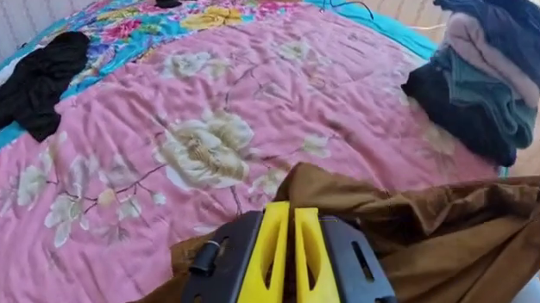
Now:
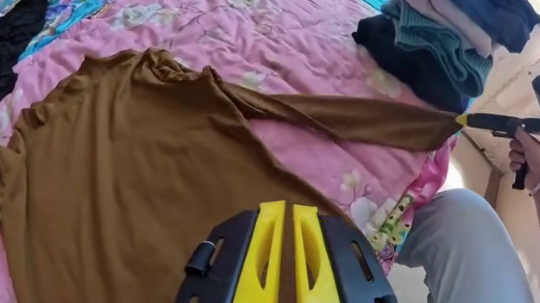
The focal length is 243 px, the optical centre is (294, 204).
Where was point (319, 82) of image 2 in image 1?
[380, 143]
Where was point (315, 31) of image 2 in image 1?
[367, 84]
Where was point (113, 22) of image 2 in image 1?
[162, 70]
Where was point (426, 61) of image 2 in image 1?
[480, 117]
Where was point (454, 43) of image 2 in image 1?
[505, 96]
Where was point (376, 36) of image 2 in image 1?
[427, 89]
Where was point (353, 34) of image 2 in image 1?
[402, 86]
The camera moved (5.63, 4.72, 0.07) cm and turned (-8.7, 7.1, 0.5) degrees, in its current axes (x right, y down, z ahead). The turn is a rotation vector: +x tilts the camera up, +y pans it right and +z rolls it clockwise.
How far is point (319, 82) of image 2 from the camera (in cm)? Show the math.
Match in image 1: (380, 143)
Lens distortion: too large to triangulate
Depth by eye ≈ 40.5 cm
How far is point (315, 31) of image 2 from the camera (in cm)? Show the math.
Match in image 1: (367, 84)
Lens distortion: too large to triangulate
Depth by eye ≈ 48.3 cm
